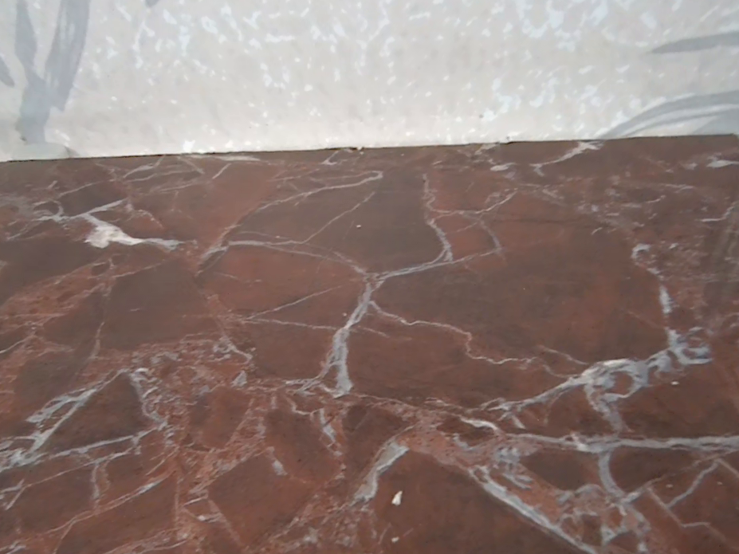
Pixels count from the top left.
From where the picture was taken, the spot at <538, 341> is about 26.0 centimeters away.
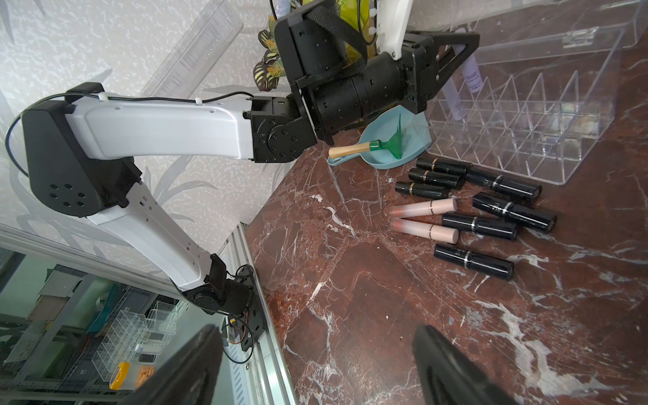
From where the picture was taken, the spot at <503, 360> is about 21.6 centimeters away.
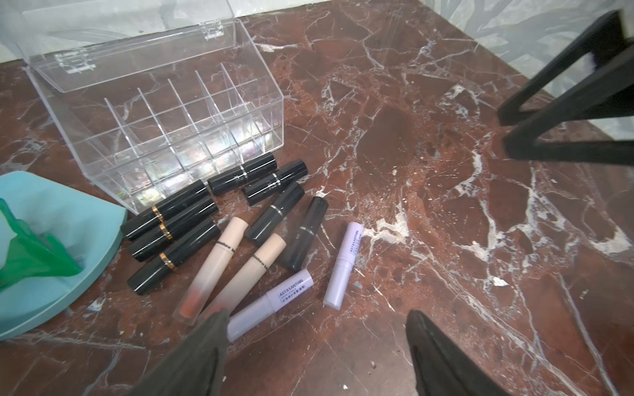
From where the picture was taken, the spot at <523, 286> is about 24.2 centimeters away.
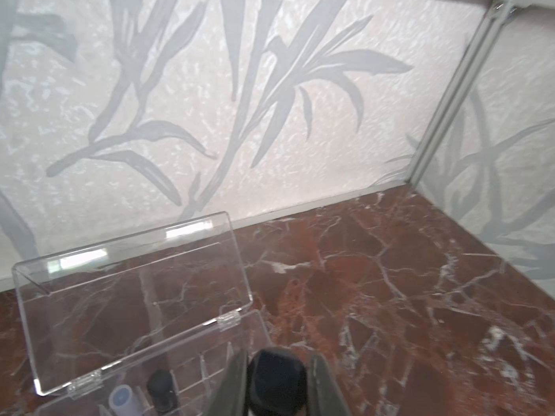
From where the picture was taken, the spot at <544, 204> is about 52.0 centimeters away.
